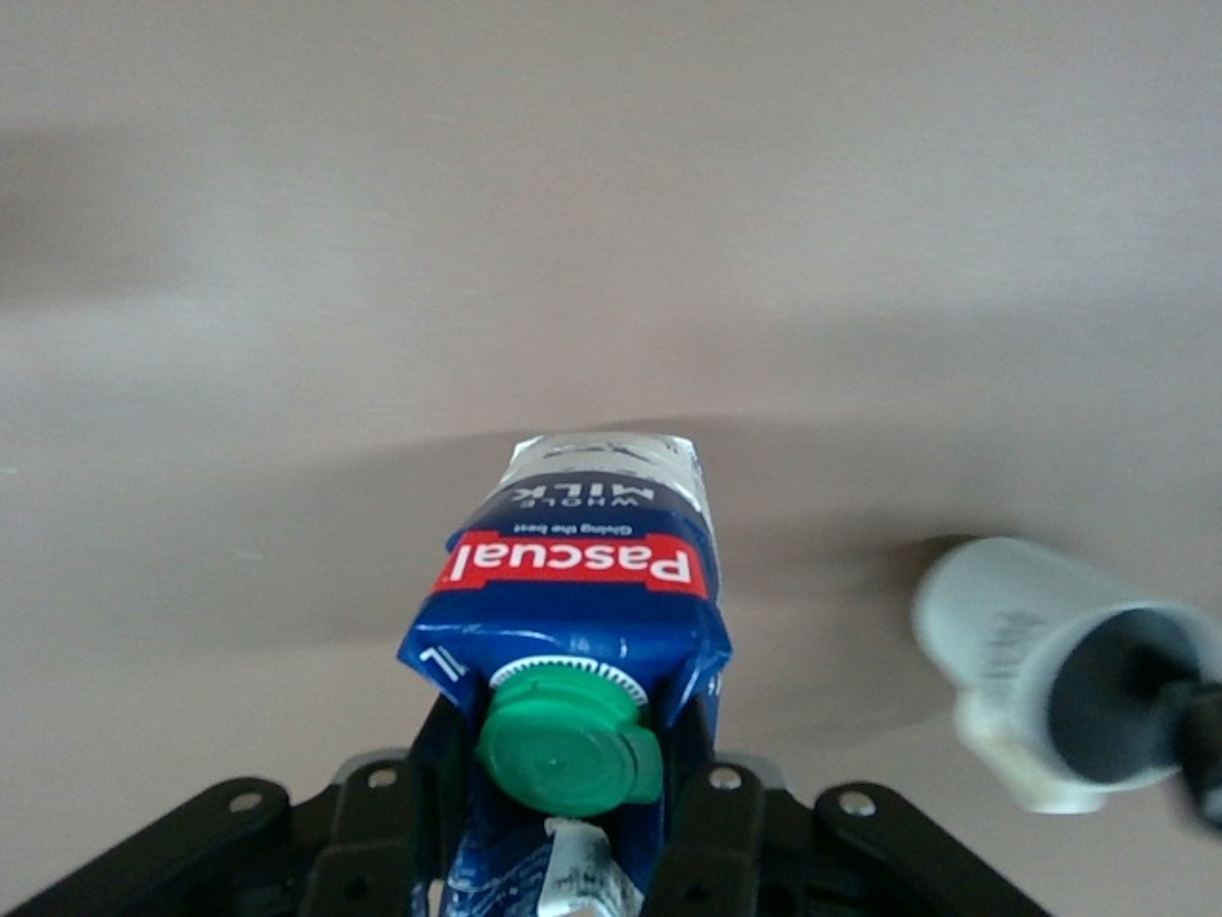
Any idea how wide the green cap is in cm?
3.3

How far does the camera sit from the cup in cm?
28.8

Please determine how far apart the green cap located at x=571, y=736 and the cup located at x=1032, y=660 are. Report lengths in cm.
23.3

